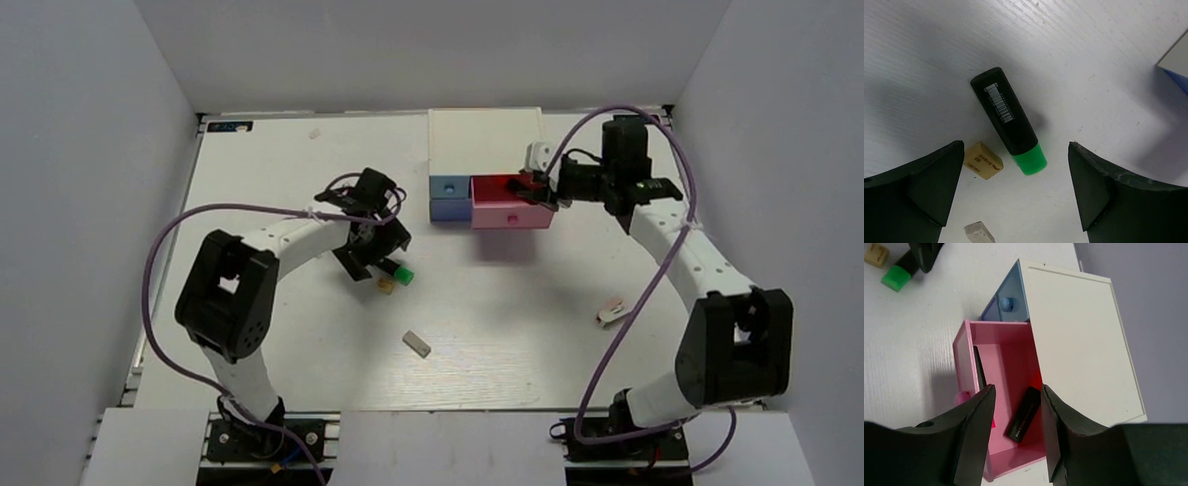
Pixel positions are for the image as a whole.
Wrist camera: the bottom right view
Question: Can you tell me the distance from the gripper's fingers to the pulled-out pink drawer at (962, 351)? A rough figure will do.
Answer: 9 cm

